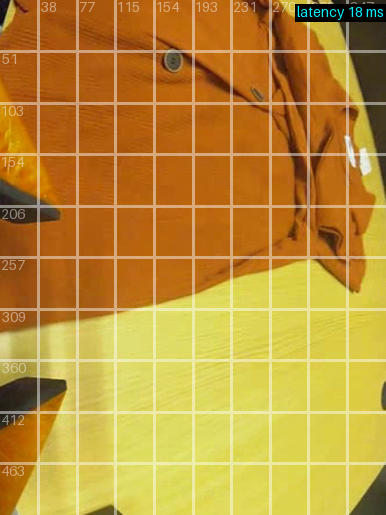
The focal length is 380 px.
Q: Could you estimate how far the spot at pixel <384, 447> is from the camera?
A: 53.2 cm
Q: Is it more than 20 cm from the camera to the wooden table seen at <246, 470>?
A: yes
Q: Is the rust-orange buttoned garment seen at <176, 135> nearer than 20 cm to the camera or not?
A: no
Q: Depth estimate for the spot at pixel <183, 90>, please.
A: 30.2 cm
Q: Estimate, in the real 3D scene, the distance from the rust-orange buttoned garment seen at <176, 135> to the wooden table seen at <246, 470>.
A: 29.6 cm
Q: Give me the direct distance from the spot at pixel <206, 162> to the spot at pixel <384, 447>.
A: 61.4 cm
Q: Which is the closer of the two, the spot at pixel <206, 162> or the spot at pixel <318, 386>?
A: the spot at pixel <206, 162>
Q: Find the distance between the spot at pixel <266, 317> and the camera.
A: 34.0 cm
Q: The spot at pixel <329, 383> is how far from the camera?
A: 41.0 cm
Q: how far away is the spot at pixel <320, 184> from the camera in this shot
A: 40.6 cm
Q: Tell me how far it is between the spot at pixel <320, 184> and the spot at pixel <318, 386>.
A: 23.6 cm
